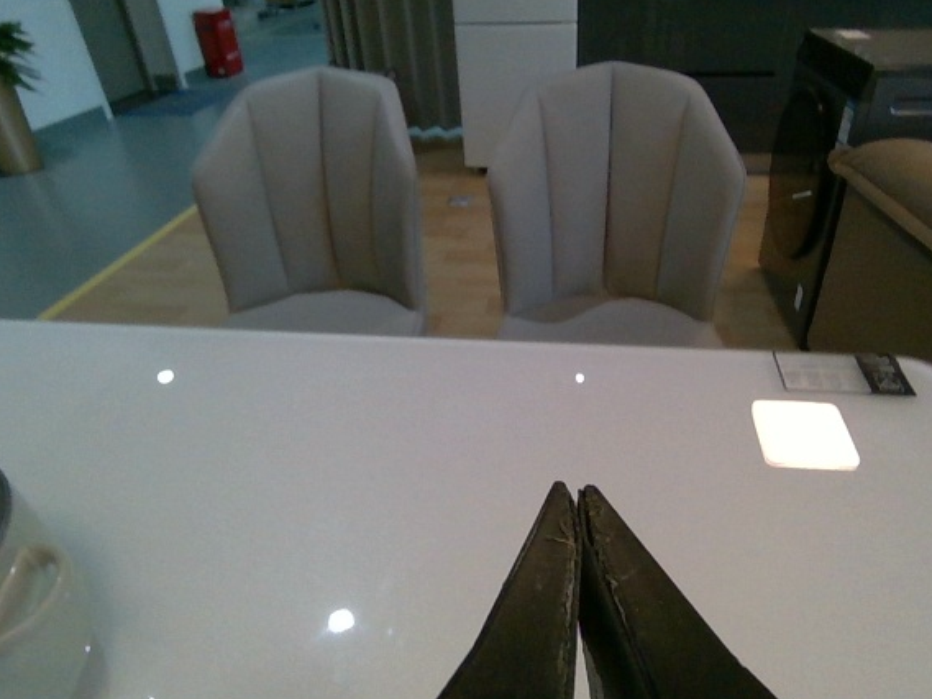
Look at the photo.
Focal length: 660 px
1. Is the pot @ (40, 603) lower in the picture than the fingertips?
yes
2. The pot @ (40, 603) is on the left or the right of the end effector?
left
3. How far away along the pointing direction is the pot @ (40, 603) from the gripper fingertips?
16.7 cm
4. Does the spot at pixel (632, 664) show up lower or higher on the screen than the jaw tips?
lower
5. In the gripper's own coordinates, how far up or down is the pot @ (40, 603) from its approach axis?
down by 22.8 cm
